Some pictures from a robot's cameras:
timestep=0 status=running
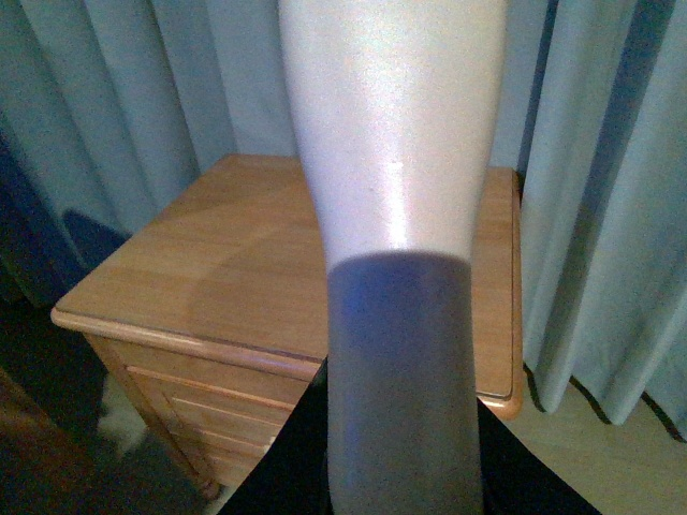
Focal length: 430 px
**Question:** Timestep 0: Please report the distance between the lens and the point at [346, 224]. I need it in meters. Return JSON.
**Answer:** {"result_m": 0.070}

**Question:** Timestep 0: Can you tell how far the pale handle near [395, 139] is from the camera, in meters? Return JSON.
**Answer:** {"result_m": 0.068}

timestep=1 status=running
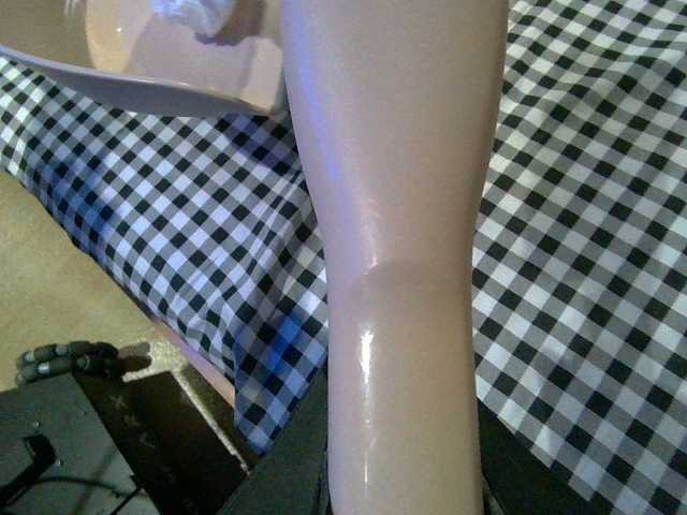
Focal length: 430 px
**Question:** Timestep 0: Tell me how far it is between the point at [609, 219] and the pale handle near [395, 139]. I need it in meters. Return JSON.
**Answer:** {"result_m": 0.620}

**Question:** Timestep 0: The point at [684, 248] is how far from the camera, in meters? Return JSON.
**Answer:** {"result_m": 0.591}

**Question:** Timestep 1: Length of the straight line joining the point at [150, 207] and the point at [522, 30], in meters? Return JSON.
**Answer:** {"result_m": 0.283}

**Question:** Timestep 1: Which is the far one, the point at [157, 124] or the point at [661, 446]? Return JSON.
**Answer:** {"result": "point at [157, 124]"}

